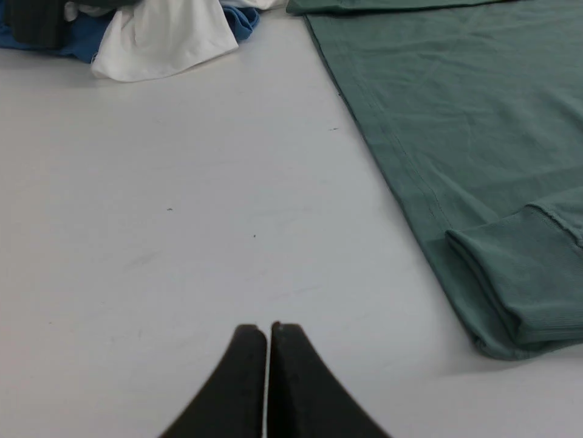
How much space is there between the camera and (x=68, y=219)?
0.37 metres

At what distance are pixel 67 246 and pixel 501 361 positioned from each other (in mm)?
259

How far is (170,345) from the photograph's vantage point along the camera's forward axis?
278mm

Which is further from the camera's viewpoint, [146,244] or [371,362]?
[146,244]

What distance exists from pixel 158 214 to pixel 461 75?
0.28 meters

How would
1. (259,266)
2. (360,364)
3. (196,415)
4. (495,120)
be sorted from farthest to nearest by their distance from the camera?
(495,120)
(259,266)
(360,364)
(196,415)

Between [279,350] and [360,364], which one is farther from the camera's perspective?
[360,364]

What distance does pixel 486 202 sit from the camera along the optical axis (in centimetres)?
34.4

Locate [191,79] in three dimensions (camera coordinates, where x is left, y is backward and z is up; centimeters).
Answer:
(9.4, -51.2, 13.0)

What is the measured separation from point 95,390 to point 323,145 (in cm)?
23.5

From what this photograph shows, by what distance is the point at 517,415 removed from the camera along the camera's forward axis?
0.782 ft

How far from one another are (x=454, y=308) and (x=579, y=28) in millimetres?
368

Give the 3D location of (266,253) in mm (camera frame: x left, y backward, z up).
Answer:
(15, -324, -21)

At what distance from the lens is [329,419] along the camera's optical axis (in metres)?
0.08

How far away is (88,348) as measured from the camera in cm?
28.1

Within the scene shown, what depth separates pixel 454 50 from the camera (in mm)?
504

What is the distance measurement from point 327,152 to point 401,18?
0.804ft

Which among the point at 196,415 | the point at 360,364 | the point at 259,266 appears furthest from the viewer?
the point at 259,266

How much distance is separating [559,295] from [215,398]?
23.3 cm

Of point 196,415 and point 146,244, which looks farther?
point 146,244

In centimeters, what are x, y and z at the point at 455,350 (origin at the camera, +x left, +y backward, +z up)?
(-7.7, -26.5, -6.2)

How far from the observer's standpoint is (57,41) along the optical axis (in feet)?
1.84

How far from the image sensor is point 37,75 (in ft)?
1.82
